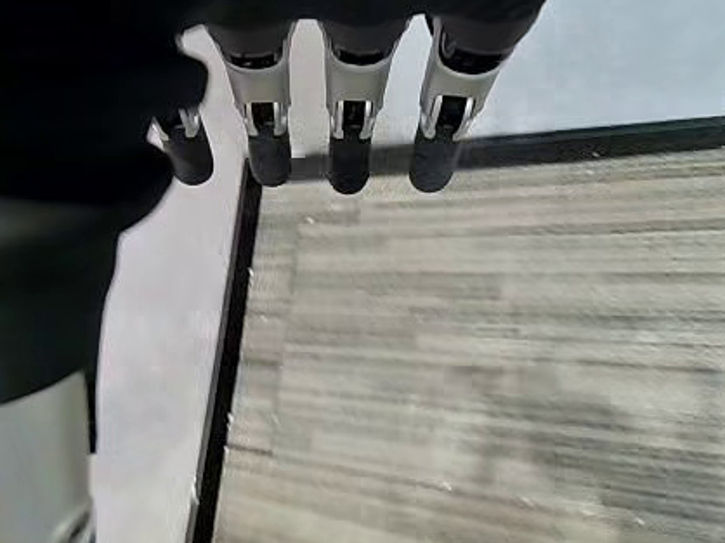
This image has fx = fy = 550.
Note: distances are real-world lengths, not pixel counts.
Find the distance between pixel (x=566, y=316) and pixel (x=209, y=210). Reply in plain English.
Taking depth into account, pixel (x=566, y=316) and pixel (x=209, y=210) are 42.2 centimetres apart.

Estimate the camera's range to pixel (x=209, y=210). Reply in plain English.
By my estimate, pixel (x=209, y=210) is 65.9 centimetres from the camera.

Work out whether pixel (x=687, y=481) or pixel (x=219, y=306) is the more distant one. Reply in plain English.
Seen from the camera, of pixel (x=687, y=481) and pixel (x=219, y=306) the further one is pixel (x=219, y=306).

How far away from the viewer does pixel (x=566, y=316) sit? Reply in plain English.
The camera is separated from pixel (x=566, y=316) by 59.7 centimetres.

